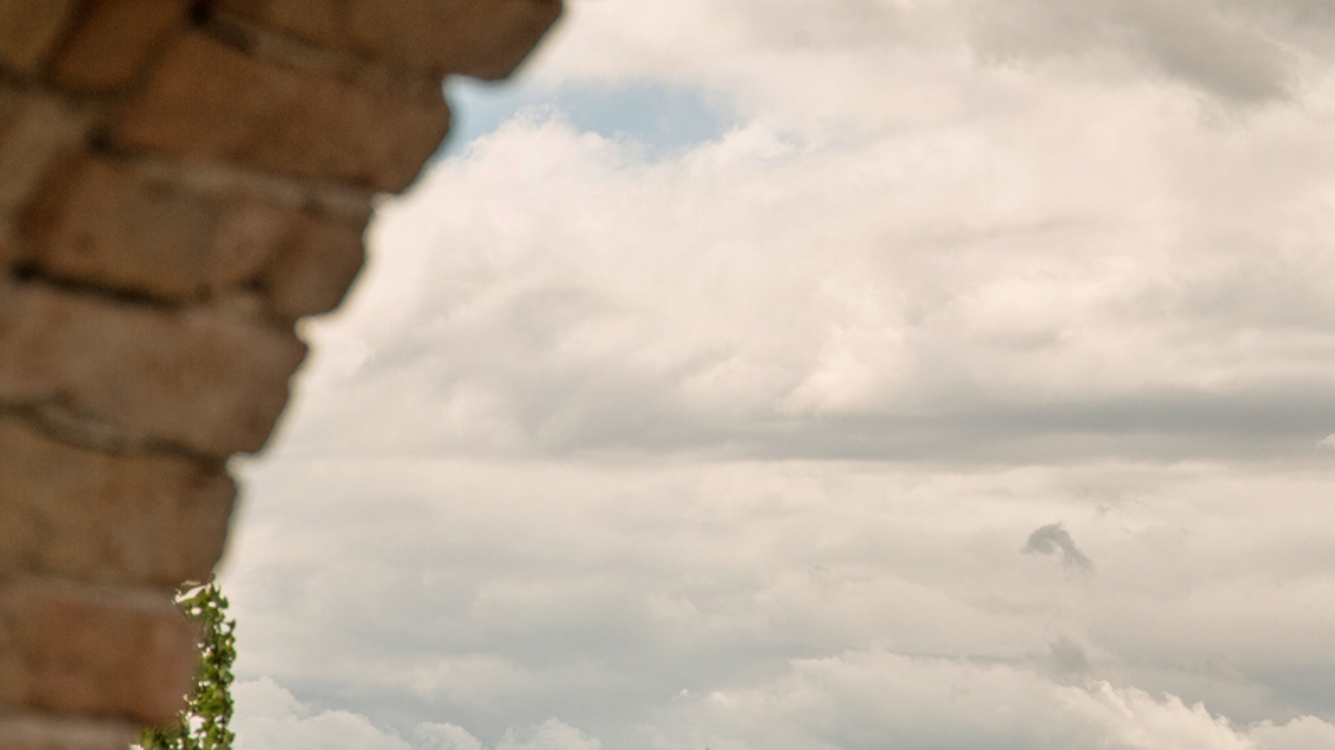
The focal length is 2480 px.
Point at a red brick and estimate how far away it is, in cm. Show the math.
Location: (282, 117)
Edges: (123, 103), (442, 139)
Size in pixels = sqrt((442 - 123)^2 + (139 - 103)^2) = 321 px
Physical size ≈ 21.3 cm
Distance = focal length * physical size / size in pixels = 2480 * 21.3 / 321 = 164.6 cm
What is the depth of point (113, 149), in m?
1.610
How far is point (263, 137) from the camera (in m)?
1.647
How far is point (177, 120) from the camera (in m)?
1.613
